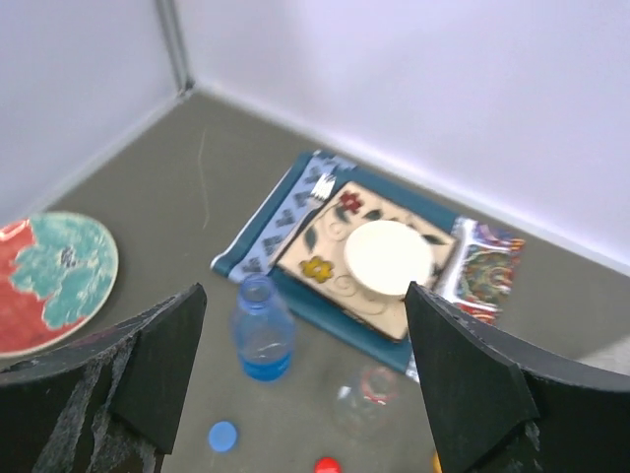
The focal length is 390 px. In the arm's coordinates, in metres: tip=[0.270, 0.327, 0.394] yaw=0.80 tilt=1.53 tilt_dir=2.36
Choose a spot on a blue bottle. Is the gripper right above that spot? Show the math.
Blue bottle: at (263, 325)
Going straight down, the gripper lands at: (290, 453)
Offset right in the picture ≈ -0.029 m
Offset up in the picture ≈ 0.078 m
Picture right, in the arm's axes = (cos(yaw), sin(yaw)) = (cos(0.80), sin(0.80)) = (0.697, 0.717)
Picture up, in the arm's axes = (-sin(yaw), cos(yaw)) = (-0.717, 0.697)
Move = offset right × picture right + offset up × picture up = -0.029 × (0.697, 0.717) + 0.078 × (-0.717, 0.697) = (-0.076, 0.034) m
Goal = tip + move = (0.270, 0.327) + (-0.076, 0.034) = (0.194, 0.361) m
Distance to move = √((-0.076)² + 0.034²) = 0.083 m
Lined up (within 0.02 m)? 0.083 ≥ 0.02, so no
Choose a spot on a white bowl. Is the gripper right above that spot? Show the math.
White bowl: at (388, 255)
Going straight down, the gripper lands at: (290, 453)
Offset right in the picture ≈ 0.124 m
Offset up in the picture ≈ 0.227 m
Picture right, in the arm's axes = (cos(yaw), sin(yaw)) = (cos(0.80), sin(0.80)) = (0.697, 0.717)
Picture up, in the arm's axes = (-sin(yaw), cos(yaw)) = (-0.717, 0.697)
Move = offset right × picture right + offset up × picture up = 0.124 × (0.697, 0.717) + 0.227 × (-0.717, 0.697) = (-0.076, 0.247) m
Goal = tip + move = (0.270, 0.327) + (-0.076, 0.247) = (0.194, 0.574) m
Distance to move = √((-0.076)² + 0.247²) = 0.258 m
Lined up (within 0.02 m)? 0.258 ≥ 0.02, so no
